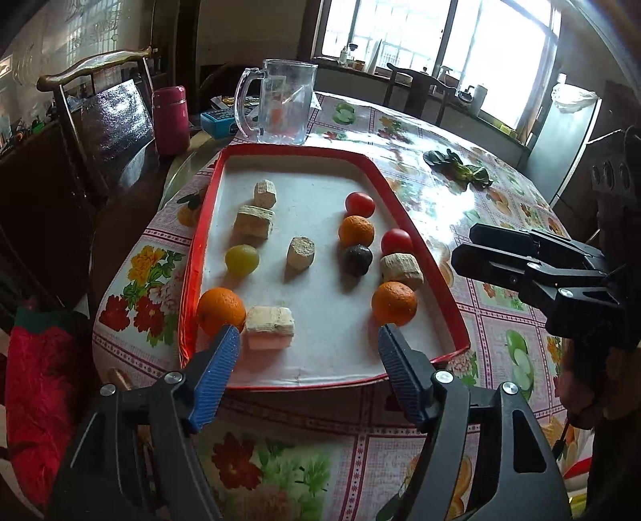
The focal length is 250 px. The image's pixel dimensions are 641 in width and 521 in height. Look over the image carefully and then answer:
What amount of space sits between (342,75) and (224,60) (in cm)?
83.6

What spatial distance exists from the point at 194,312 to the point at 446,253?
0.274 m

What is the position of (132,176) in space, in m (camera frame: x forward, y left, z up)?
(0.340, 0.315, 0.156)

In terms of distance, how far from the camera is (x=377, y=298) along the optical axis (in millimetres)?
181

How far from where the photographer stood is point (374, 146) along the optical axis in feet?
1.424

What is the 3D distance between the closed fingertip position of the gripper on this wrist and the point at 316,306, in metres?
0.064

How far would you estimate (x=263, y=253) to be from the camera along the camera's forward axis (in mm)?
221

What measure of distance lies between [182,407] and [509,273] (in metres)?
0.150

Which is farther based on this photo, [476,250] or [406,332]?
[406,332]

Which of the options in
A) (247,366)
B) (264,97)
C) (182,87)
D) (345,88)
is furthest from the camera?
(345,88)

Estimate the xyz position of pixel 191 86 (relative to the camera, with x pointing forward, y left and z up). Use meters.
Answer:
(1.267, 0.826, 1.247)

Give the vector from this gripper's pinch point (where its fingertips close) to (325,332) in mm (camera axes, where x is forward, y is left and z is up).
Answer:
(49, -13, -17)

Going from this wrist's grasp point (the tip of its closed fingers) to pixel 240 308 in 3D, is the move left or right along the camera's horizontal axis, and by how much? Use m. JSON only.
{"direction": "left", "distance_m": 0.043}

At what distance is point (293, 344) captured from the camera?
17.0 centimetres

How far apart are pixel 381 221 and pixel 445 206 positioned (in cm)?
15.2

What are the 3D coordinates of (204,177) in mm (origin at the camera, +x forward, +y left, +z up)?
(294, 138, 114)

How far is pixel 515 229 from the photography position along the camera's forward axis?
36.8 cm

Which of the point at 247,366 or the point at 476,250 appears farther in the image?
the point at 247,366

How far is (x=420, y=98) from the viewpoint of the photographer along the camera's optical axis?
1169 millimetres

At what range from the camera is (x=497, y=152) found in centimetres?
130.6

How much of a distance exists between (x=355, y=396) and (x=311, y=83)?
0.378m

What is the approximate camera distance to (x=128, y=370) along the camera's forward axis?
13.9 centimetres

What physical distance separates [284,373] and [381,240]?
171 millimetres

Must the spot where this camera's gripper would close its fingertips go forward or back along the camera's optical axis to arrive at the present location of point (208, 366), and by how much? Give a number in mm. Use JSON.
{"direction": "back", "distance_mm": 50}

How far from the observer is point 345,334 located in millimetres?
181

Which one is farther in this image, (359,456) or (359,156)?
(359,156)

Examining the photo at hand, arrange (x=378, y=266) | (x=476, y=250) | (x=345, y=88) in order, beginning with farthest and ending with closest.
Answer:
(x=345, y=88)
(x=378, y=266)
(x=476, y=250)
